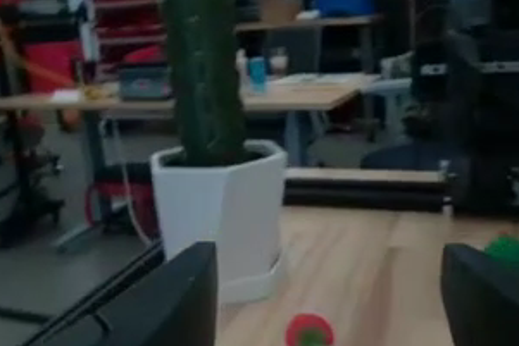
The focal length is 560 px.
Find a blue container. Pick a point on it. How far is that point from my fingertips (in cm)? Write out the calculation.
Where the fingertips would meet: pixel (333, 274), depth ≈ 11.0 cm
Blue container: pixel (349, 2), depth ≈ 385.8 cm
Ahead = object depth − fingertip depth = 385.8 − 11.0 = 374.8 cm
Right of the fingertips ≈ 45.7 cm
Down from the fingertips ≈ -123.0 cm
Distance = √(ahead² + right² + down²) = √(374.8² + 45.7² + (-123.0)²) = 397.1 cm
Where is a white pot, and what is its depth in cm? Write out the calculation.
Position in the image: (218, 203)
Opposite edges: (160, 229), (278, 218)
Apparent size = √((278 − 160)² + (229 − 218)²) = 119 px
True size ≈ 11.8 cm
Distance from the camera = focal length × true size ÷ apparent size = 560 × 11.8 ÷ 119 = 55.5 cm
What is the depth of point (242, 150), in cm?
55.8
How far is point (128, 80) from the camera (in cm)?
240.8
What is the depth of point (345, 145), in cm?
349.8
